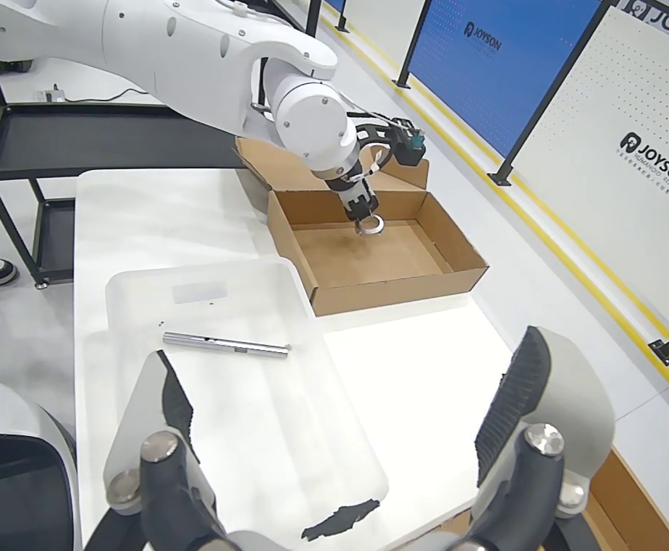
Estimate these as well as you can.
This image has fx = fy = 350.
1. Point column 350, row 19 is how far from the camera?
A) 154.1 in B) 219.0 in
A
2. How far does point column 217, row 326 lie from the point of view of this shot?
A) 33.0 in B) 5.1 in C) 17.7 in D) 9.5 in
C
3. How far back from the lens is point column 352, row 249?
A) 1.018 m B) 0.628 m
B
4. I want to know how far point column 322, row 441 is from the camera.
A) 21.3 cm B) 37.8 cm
B
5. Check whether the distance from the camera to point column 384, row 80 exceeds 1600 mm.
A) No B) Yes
B
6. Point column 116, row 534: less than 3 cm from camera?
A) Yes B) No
B
